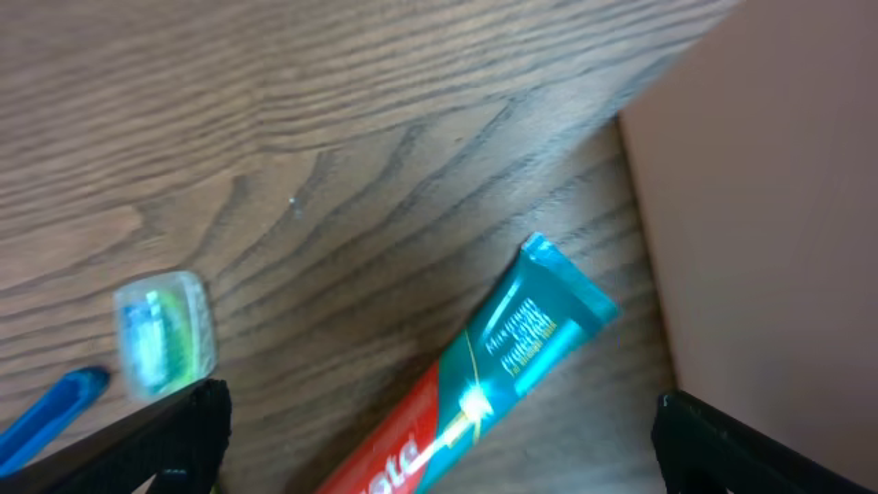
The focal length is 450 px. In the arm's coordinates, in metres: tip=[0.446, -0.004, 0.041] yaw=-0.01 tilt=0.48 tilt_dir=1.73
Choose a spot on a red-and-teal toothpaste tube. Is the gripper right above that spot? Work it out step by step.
Red-and-teal toothpaste tube: at (483, 382)
Where the gripper would land: (448, 361)
Offset right in the image ~ 0.011 m
Offset up in the image ~ -0.005 m
Image right, in the arm's axes = (cos(yaw), sin(yaw)) = (cos(-0.01), sin(-0.01)) = (1.000, -0.010)
Image up, in the arm's axes = (-sin(yaw), cos(yaw)) = (0.010, 1.000)
Move = offset right * image right + offset up * image up = 0.011 * (1.000, -0.010) + (-0.005) * (0.010, 1.000) = (0.011, -0.005) m
New position = tip + move = (0.446, -0.004) + (0.011, -0.005) = (0.457, -0.009) m
Distance to move = sqrt(0.011**2 + (-0.005)**2) = 0.012 m
Lined up (within 0.02 m)? 0.012 < 0.02, so yes
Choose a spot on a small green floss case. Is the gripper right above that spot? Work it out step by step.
Small green floss case: at (162, 334)
Where the gripper would land: (448, 361)
Offset right in the image ~ -0.087 m
Offset up in the image ~ 0.008 m
Image right, in the arm's axes = (cos(yaw), sin(yaw)) = (cos(-0.01), sin(-0.01)) = (1.000, -0.010)
Image up, in the arm's axes = (-sin(yaw), cos(yaw)) = (0.010, 1.000)
Move = offset right * image right + offset up * image up = -0.087 * (1.000, -0.010) + 0.008 * (0.010, 1.000) = (-0.087, 0.009) m
New position = tip + move = (0.446, -0.004) + (-0.087, 0.009) = (0.359, 0.005) m
Distance to move = sqrt((-0.087)**2 + 0.009**2) = 0.087 m
Lined up (within 0.02 m)? 0.087 >= 0.02, so no
